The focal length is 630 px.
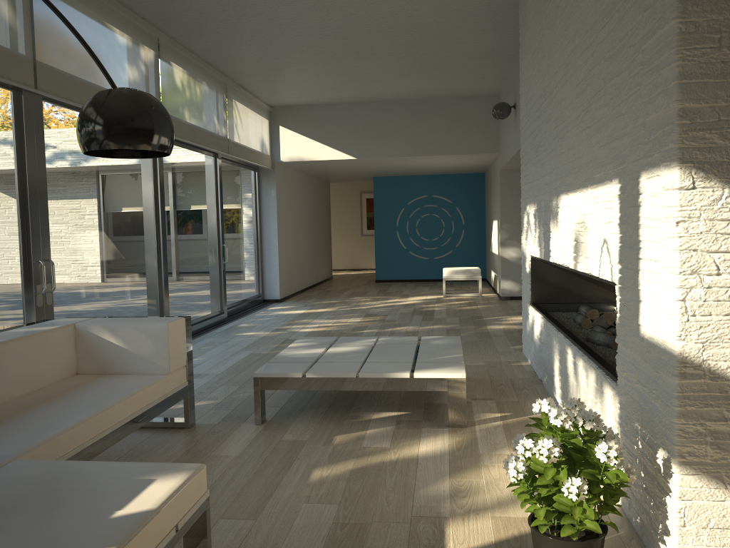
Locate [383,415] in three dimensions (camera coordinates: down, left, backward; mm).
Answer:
(900, -109, -3801)

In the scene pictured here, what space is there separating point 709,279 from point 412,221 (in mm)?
11244

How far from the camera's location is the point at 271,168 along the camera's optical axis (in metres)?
9.77

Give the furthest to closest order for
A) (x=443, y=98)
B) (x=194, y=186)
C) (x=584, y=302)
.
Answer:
(x=443, y=98) > (x=194, y=186) > (x=584, y=302)

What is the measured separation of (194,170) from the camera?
23.6 feet

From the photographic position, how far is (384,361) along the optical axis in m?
3.89

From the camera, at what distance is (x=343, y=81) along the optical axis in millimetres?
8262

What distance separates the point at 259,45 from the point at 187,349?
4.03 meters

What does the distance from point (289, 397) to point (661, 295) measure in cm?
283

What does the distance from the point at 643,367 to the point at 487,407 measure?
183 centimetres

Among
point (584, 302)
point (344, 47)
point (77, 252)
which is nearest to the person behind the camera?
point (77, 252)

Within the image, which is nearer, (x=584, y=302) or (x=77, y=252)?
(x=77, y=252)

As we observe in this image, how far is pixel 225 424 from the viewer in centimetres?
371

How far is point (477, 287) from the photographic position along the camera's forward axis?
1058cm

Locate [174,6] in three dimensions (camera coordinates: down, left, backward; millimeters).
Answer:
(-2202, 1618, -5364)

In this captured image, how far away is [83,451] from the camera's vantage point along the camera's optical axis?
2577 millimetres

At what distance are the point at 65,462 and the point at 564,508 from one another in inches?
63.4

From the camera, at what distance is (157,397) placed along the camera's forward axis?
3250mm

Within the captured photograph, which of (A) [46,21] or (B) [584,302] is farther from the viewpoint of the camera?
(B) [584,302]

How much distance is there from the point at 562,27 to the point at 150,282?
4.16 meters

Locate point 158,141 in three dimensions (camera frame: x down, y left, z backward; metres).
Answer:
(-0.37, 0.61, -1.87)

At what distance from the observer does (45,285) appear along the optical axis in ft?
13.7

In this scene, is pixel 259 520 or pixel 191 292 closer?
pixel 259 520
